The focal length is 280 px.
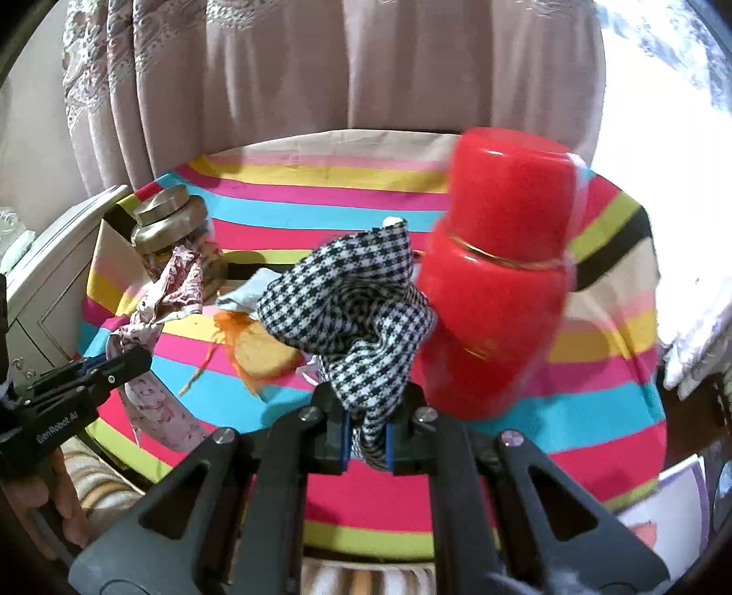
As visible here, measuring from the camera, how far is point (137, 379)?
134mm

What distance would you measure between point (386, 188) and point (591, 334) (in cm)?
45.9

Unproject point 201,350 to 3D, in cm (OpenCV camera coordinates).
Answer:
(-22.2, 8.3, 31.8)

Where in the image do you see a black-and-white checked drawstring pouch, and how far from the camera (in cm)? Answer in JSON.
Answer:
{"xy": [352, 311], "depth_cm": 8.7}

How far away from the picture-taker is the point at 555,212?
0.127m

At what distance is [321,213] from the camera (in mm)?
556

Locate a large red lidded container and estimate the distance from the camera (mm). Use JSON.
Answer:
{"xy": [499, 293], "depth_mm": 155}

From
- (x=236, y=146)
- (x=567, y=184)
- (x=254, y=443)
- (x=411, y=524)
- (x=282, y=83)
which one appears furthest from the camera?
(x=236, y=146)

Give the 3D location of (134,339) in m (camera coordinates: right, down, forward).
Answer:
(-0.152, 0.034, 0.134)

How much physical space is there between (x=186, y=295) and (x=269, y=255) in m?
0.348

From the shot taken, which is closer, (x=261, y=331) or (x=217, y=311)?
(x=261, y=331)

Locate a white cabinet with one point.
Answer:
(41, 284)

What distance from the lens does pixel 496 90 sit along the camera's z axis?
421 mm

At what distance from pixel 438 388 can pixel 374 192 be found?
444 mm

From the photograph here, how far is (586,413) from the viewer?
0.692ft

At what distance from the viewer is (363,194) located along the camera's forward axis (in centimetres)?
56.3

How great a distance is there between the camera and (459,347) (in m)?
0.186

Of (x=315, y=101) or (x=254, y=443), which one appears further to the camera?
(x=315, y=101)

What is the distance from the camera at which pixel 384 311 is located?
8.6 centimetres

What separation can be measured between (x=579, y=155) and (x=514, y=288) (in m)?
0.513
